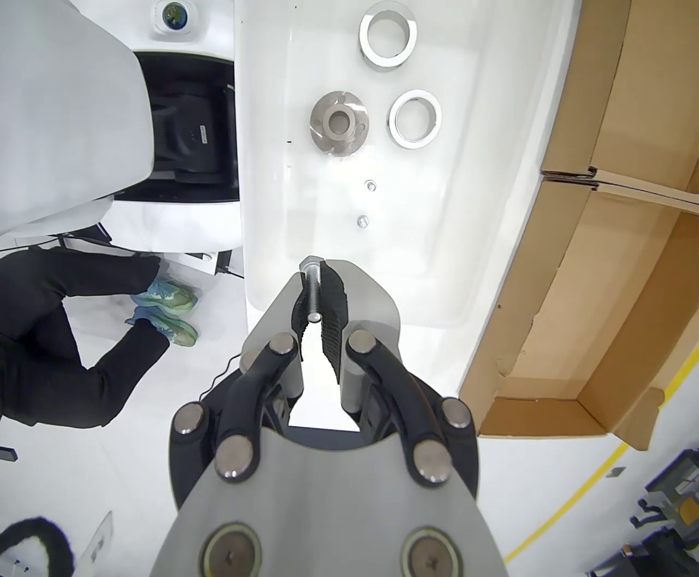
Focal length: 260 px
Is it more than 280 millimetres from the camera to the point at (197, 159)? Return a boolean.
true
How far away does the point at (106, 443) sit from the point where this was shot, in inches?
roughly 68 inches
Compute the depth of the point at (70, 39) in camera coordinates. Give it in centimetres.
roughly 18 centimetres
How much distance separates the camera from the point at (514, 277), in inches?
roughly 12 inches
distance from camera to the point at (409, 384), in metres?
roughly 0.07 metres
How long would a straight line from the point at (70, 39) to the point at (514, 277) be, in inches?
roughly 19 inches
